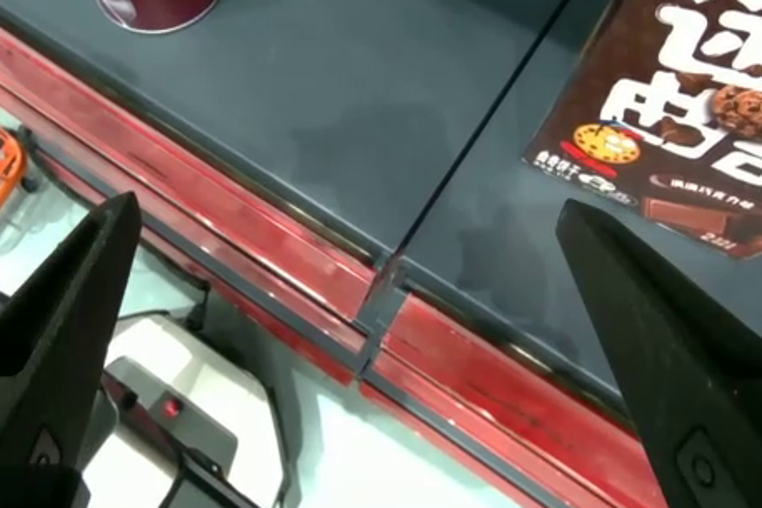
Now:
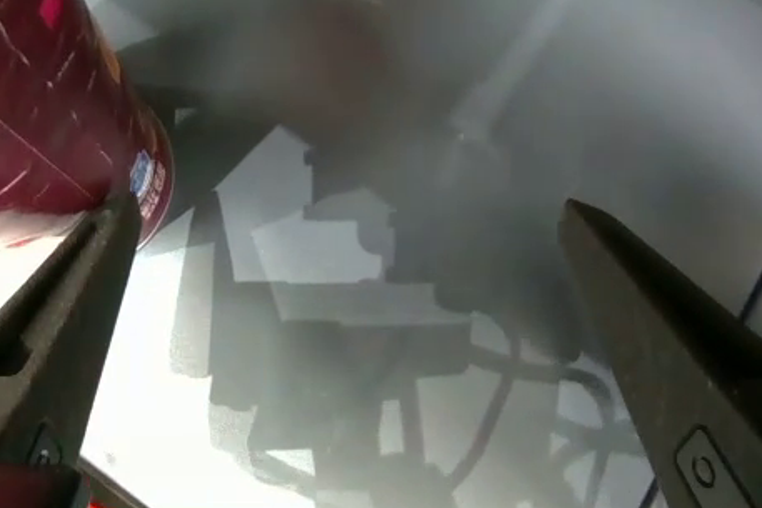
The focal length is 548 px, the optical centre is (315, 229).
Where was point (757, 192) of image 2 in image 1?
out of view
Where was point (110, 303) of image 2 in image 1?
on the gripper
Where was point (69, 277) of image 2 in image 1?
on the gripper
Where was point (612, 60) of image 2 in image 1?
out of view
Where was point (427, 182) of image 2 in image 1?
out of view
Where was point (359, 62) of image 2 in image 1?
out of view
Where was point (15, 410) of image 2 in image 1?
on the gripper
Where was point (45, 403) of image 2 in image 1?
on the gripper
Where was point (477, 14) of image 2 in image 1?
out of view
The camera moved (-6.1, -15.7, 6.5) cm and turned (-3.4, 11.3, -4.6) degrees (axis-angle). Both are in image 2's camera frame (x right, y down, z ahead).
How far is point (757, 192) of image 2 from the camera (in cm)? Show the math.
In image 1: out of view, so can't triangulate
Depth ≈ 20.9 cm
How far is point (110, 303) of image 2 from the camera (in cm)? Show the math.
In image 1: it moves with the camera, so can't triangulate
Depth ≈ 10.7 cm
